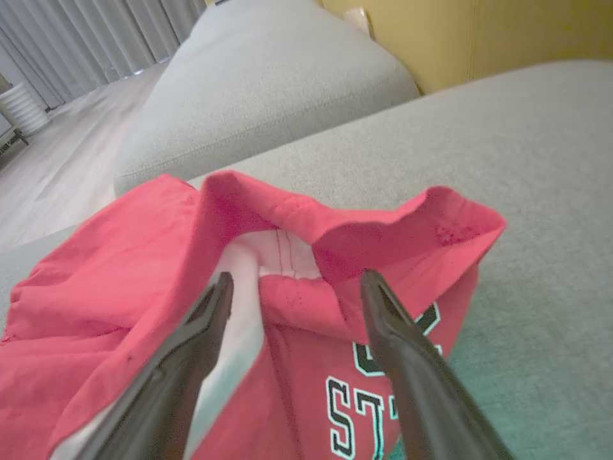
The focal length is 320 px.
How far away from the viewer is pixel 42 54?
9.848ft

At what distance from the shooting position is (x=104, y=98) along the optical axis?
2.814 m

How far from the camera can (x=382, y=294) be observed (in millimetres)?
93

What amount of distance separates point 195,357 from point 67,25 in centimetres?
411.7

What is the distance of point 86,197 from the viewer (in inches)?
53.27

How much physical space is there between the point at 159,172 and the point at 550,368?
1.810ft

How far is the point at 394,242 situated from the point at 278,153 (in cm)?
24.2

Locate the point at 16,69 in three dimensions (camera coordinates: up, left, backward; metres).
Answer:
(1.566, 2.818, -2.927)

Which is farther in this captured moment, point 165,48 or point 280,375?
point 165,48

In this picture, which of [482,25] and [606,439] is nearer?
[606,439]

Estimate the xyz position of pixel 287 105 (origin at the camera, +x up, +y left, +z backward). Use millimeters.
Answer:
(199, 32, -518)

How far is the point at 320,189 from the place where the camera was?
0.844 ft

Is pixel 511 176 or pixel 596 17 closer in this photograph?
pixel 511 176

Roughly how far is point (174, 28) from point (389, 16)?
328.9cm

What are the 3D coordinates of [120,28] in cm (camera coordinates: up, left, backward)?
(194.3, 179.1, -302.9)

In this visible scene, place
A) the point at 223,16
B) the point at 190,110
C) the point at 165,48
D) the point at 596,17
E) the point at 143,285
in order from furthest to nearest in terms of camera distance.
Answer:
the point at 165,48, the point at 223,16, the point at 190,110, the point at 596,17, the point at 143,285

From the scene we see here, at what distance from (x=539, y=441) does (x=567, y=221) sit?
122 millimetres

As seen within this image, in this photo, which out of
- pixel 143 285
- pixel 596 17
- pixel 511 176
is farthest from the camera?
pixel 596 17

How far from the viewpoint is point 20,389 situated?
0.381ft

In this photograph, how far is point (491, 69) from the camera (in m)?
0.449

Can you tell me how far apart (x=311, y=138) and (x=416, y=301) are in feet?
0.878

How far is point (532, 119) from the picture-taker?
26.0 centimetres

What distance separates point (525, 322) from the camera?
144 millimetres
